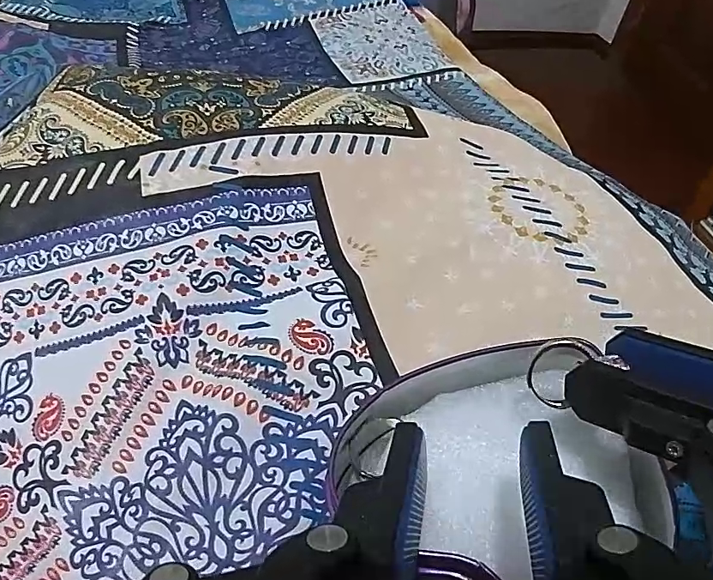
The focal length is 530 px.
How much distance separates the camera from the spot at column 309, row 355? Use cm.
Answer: Around 19.7cm
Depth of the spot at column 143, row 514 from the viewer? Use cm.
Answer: Around 15.0cm
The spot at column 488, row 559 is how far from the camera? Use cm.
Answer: Around 12.3cm
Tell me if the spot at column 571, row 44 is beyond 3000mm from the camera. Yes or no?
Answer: No
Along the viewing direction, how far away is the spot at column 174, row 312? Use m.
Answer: Around 0.197m
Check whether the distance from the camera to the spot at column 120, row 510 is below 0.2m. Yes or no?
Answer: Yes
